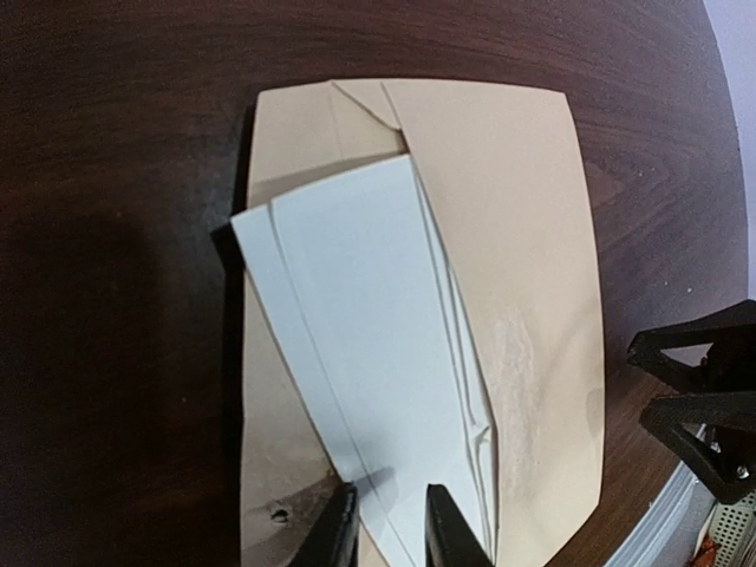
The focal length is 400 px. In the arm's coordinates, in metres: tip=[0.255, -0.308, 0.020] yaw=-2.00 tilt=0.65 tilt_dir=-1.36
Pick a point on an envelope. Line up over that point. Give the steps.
Envelope: pixel (494, 150)
Going straight down, the gripper lands at: (371, 483)
Gap right in the image ≈ 0.043 m
Gap up in the image ≈ 0.098 m
Image right, in the arm's axes = (cos(yaw), sin(yaw)) = (cos(-2.00), sin(-2.00)) = (-0.416, -0.909)
Image up, in the arm's axes = (-sin(yaw), cos(yaw)) = (0.909, -0.416)
Move = gap right * image right + gap up * image up = 0.043 * (-0.416, -0.909) + 0.098 * (0.909, -0.416) = (0.071, -0.080) m
Target = tip + move = (0.255, -0.308) + (0.071, -0.080) = (0.326, -0.388) m
Length of the move = sqrt(0.071^2 + (-0.080)^2) = 0.107 m
Lined up before the move (within 0.02 m)? 0.107 >= 0.02, so no
